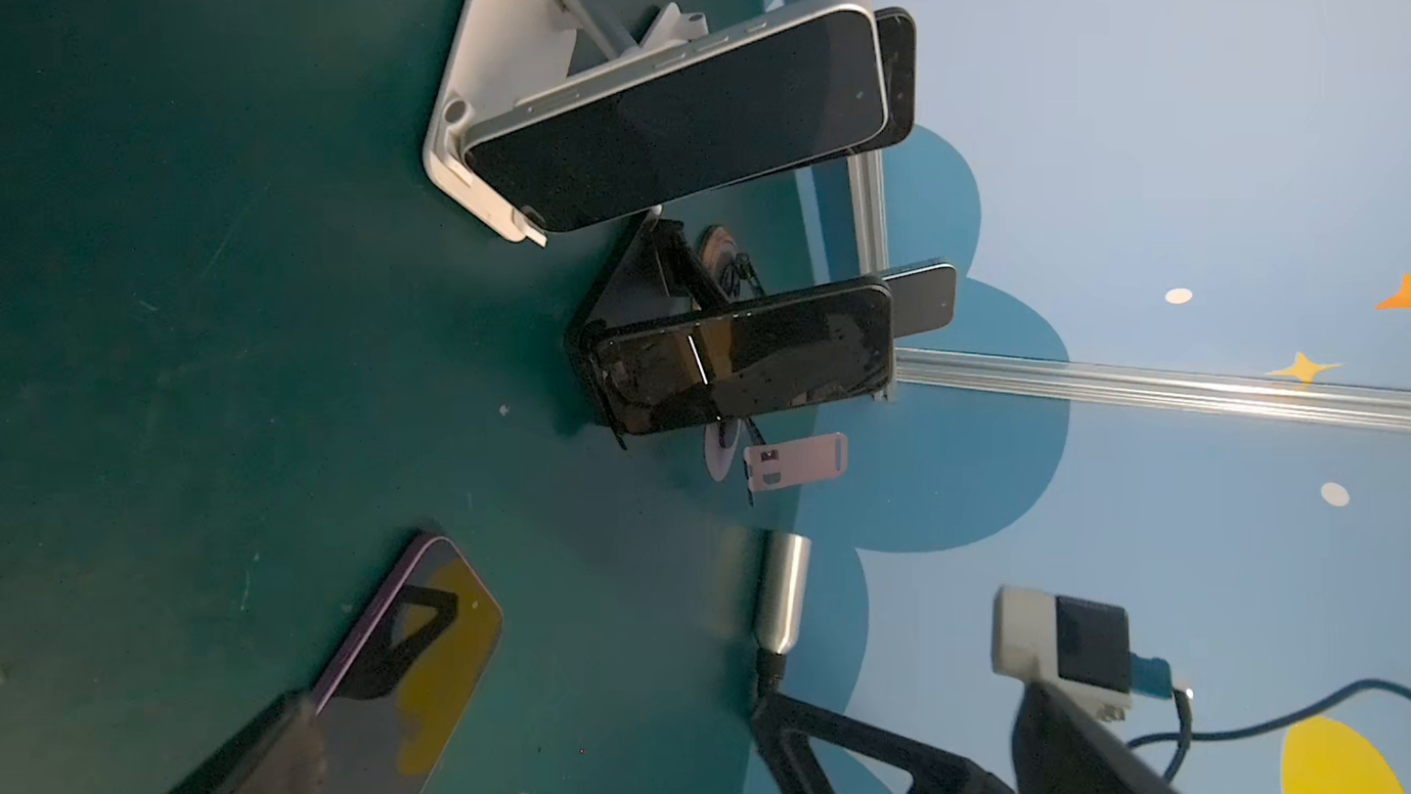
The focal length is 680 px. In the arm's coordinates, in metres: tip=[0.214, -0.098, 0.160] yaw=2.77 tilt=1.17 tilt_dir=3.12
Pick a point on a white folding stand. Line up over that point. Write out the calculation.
White folding stand: pixel (530, 2)
Going straight down, the gripper lands at: (46, 524)
Gap right in the picture ≈ 0.170 m
Gap up in the picture ≈ 0.143 m
Picture right, in the arm's axes = (cos(yaw), sin(yaw)) = (cos(2.77), sin(2.77)) = (-0.932, 0.363)
Picture up, in the arm's axes = (-sin(yaw), cos(yaw)) = (-0.363, -0.932)
Move = gap right × picture right + gap up × picture up = 0.170 × (-0.932, 0.363) + 0.143 × (-0.363, -0.932) = (-0.210, -0.072) m
Target = tip + move = (0.214, -0.098) + (-0.210, -0.072) = (0.004, -0.170) m
Distance to move = √((-0.210)² + (-0.072)²) = 0.222 m
Lined up already (within 0.02 m)? 0.222 ≥ 0.02, so no
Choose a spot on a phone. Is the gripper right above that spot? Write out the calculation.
Phone: pixel (755, 99)
Going straight down, the gripper lands at: (46, 524)
Gap right in the picture ≈ 0.153 m
Gap up in the picture ≈ 0.098 m
Picture right, in the arm's axes = (cos(yaw), sin(yaw)) = (cos(2.77), sin(2.77)) = (-0.932, 0.363)
Picture up, in the arm's axes = (-sin(yaw), cos(yaw)) = (-0.363, -0.932)
Move = gap right × picture right + gap up × picture up = 0.153 × (-0.932, 0.363) + 0.098 × (-0.363, -0.932) = (-0.178, -0.036) m
Target = tip + move = (0.214, -0.098) + (-0.178, -0.036) = (0.036, -0.134) m
Distance to move = √((-0.178)² + (-0.036)²) = 0.182 m
Lined up (within 0.02 m)? 0.182 ≥ 0.02, so no
